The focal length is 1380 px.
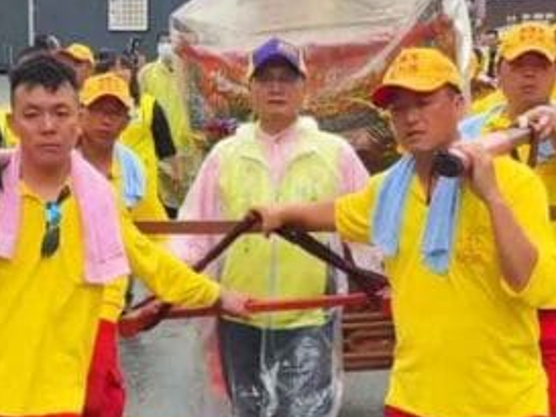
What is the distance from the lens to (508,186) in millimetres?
3545

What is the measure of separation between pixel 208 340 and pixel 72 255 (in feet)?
5.04

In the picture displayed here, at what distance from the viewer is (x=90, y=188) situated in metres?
3.80

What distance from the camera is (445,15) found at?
6502 millimetres

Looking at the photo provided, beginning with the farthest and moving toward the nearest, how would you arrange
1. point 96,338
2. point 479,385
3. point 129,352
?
point 129,352 > point 96,338 > point 479,385

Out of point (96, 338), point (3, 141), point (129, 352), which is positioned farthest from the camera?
point (129, 352)

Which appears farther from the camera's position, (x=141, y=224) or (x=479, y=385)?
(x=141, y=224)

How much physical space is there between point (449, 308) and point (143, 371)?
4.54m

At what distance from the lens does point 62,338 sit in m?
3.72

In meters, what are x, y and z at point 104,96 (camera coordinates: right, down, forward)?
(-0.70, -0.45, 5.55)

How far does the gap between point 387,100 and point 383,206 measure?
0.96 ft

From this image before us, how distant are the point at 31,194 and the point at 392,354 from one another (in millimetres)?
2336

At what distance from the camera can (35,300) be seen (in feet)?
12.0

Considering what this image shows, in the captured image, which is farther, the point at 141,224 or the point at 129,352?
the point at 129,352

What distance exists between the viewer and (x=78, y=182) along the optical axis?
3.79m

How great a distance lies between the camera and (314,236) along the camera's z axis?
192 inches

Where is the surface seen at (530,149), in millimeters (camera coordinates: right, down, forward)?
(835, -196, 4568)

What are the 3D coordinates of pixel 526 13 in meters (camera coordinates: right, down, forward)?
(6.35, -5.00, 35.26)

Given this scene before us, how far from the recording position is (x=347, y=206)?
3927 millimetres

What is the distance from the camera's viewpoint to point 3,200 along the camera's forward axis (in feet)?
11.9

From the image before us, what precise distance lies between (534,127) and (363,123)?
2318 mm

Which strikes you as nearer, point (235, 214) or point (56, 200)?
point (56, 200)

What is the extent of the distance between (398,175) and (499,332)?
1.66 ft
